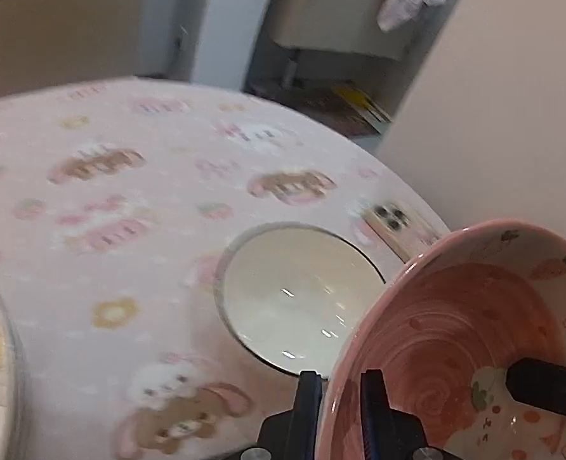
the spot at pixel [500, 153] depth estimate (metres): 0.475
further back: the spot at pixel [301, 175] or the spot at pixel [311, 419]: spot at pixel [301, 175]
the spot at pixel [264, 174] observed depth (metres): 0.418
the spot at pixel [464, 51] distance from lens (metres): 0.489
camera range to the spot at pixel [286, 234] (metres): 0.282
